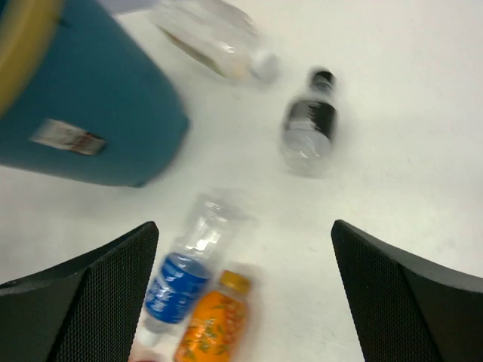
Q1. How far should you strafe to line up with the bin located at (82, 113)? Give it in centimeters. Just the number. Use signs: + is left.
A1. 16

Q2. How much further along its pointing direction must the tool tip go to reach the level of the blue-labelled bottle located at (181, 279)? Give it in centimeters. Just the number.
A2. 6

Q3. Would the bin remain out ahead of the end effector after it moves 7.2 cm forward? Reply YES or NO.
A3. YES

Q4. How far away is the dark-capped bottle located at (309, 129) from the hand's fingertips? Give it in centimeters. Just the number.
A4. 22

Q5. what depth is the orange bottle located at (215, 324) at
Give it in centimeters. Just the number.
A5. 33

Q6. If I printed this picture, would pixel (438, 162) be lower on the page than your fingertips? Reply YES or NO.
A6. NO

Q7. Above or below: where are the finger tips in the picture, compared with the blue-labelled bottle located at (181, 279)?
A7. above

